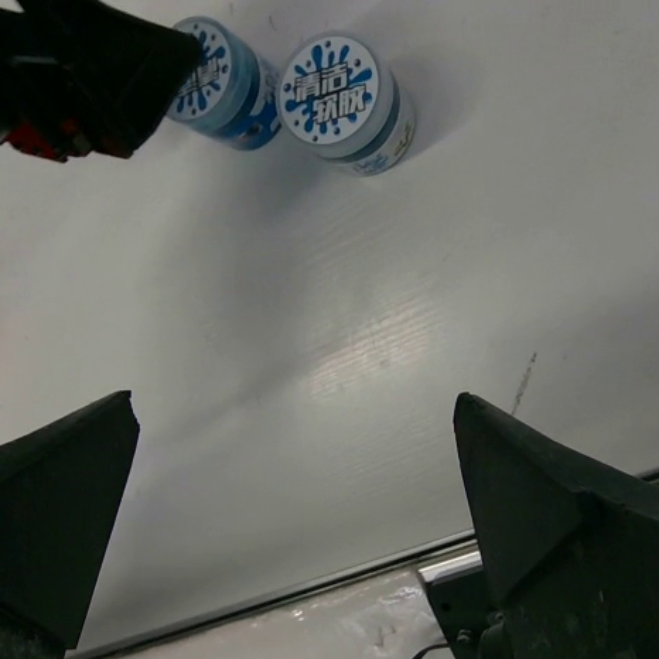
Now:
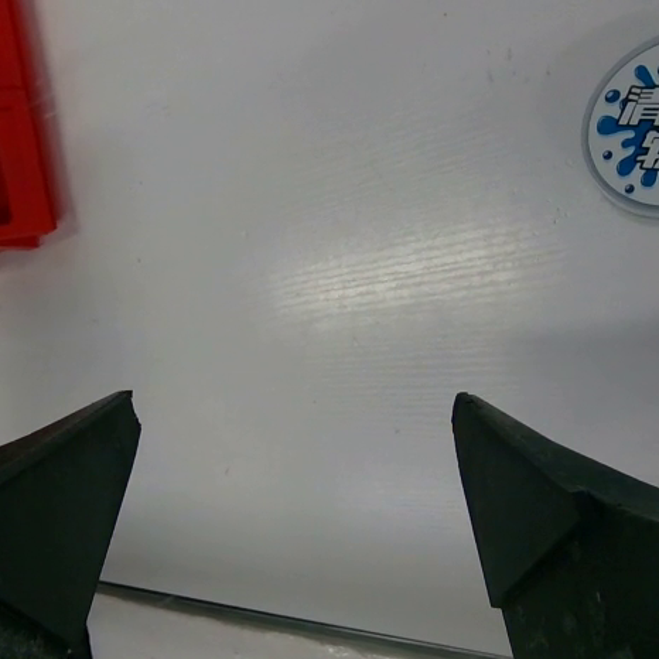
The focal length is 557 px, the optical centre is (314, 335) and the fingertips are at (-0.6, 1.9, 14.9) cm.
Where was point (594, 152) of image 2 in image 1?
[289, 123]
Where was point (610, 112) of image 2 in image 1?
[289, 97]
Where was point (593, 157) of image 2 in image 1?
[289, 127]
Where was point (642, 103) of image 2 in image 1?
[304, 86]
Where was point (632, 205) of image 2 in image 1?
[319, 148]
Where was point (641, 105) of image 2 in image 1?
[304, 87]
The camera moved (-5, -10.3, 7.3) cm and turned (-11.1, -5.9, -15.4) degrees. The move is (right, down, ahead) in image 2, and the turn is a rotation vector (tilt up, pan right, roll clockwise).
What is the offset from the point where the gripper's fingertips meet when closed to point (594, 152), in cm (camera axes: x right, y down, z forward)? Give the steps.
Match in image 1: (289, 123)
Lens distortion: small
Without the rotation = (289, 123) rotated by (11.1, 5.9, 15.4) degrees = (425, -4)
Parallax in x = 425 − 594 = -169 px
Pixels from centre = 425 − 314 = 111 px
Depth = (focal length × move right − pixels from centre × move ahead) ÷ parallax = (557 × (-5) − 111 × 7.3) ÷ (-169) = (-2785 − 810.3) ÷ (-169) = -3595.3 ÷ (-169) = 21.3 cm
Right of the camera ≈ 10.9 cm
Down from the camera ≈ -7.1 cm
From the fingertips = (right, down, depth) − fingertips = (10.9, -7.1, 21.3) − (-0.6, 1.9, 14.9) = (11.5, -9.0, 6.4) cm
Between the fingers? no
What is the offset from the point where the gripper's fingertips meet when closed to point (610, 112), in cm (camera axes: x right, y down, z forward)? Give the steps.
Match in image 1: (289, 97)
Lens distortion: small
Without the rotation = (289, 97) rotated by (11.1, 5.9, 15.4) degrees = (434, -35)
Parallax in x = 434 − 610 = -176 px
Pixels from centre = 434 − 314 = 120 px
Depth = (focal length × move right − pixels from centre × move ahead) ÷ parallax = (557 × (-5) − 120 × 7.3) ÷ (-176) = (-2785 − 876) ÷ (-176) = -3661 ÷ (-176) = 20.8 cm
Right of the camera ≈ 11.2 cm
Down from the camera ≈ -8.4 cm
From the fingertips = (right, down, depth) − fingertips = (11.2, -8.4, 20.8) − (-0.6, 1.9, 14.9) = (11.8, -10.3, 5.9) cm
Between the fingers? no
